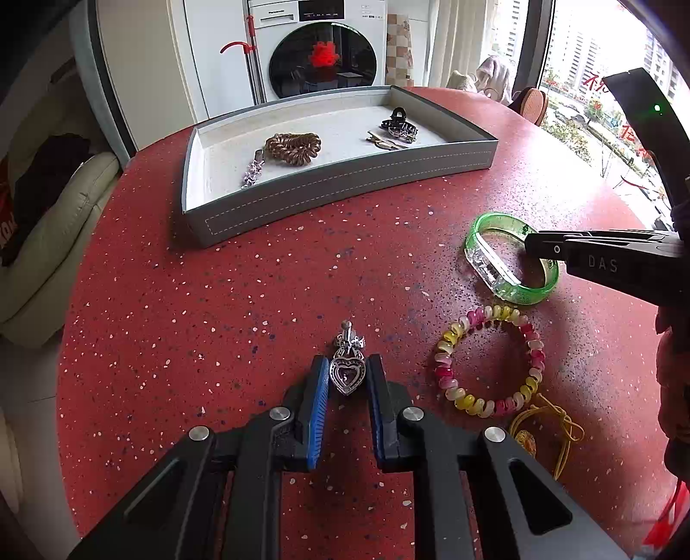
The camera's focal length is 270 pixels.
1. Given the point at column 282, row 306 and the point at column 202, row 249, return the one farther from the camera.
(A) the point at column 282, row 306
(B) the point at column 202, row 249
B
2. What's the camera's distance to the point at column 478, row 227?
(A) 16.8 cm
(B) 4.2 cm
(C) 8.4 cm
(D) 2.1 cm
A
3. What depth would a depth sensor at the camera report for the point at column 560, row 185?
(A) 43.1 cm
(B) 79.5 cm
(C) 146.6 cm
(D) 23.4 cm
D
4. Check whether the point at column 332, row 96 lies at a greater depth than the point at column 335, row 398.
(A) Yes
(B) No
A
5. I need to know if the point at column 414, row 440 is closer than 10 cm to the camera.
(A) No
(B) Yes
B
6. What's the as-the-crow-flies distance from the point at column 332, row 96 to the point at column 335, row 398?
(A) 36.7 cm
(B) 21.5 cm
A
